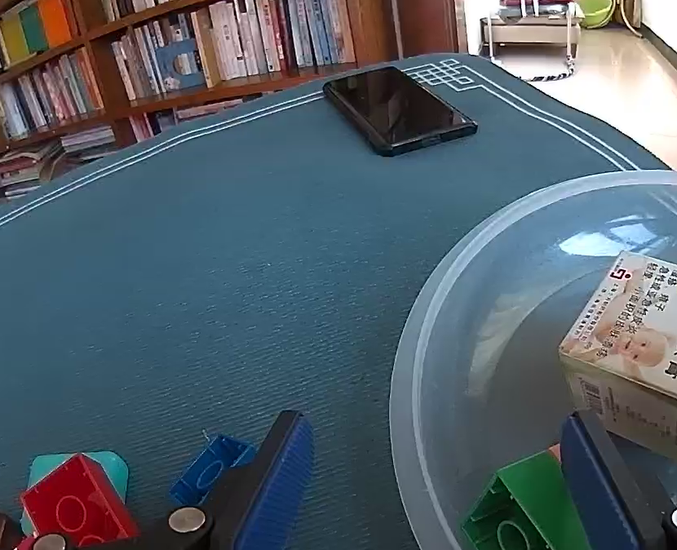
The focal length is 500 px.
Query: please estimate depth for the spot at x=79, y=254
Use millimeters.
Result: Approximately 330 millimeters.
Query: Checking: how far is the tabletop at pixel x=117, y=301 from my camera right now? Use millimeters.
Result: Approximately 274 millimeters.
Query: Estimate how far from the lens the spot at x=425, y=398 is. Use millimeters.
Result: Approximately 146 millimeters.
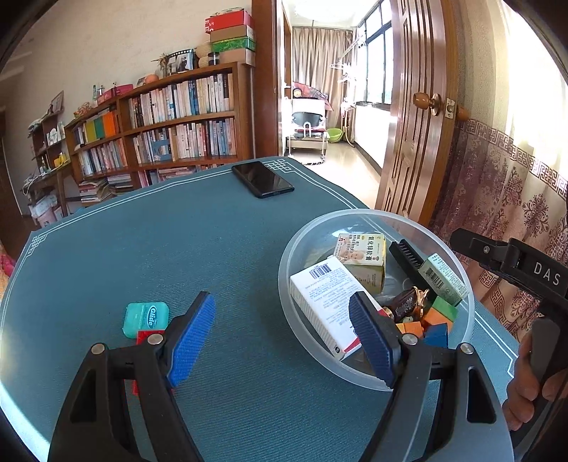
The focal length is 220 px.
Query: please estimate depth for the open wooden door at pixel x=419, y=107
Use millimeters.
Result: Approximately 446 millimeters.
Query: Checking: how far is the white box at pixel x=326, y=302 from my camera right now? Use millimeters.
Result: Approximately 151 millimeters.
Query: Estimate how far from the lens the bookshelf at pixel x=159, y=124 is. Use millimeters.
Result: Approximately 997 millimeters.
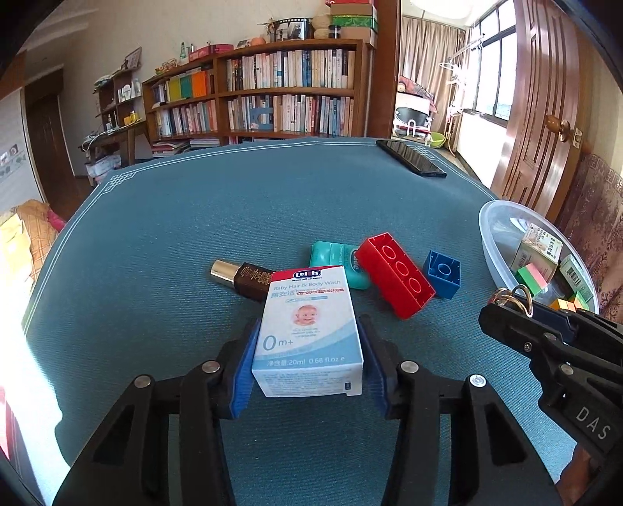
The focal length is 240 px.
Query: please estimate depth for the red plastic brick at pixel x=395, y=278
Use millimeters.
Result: Approximately 155 millimeters.
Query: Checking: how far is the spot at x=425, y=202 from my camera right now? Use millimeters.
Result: Approximately 288 millimeters.
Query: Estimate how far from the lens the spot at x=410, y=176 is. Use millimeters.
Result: Approximately 350 millimeters.
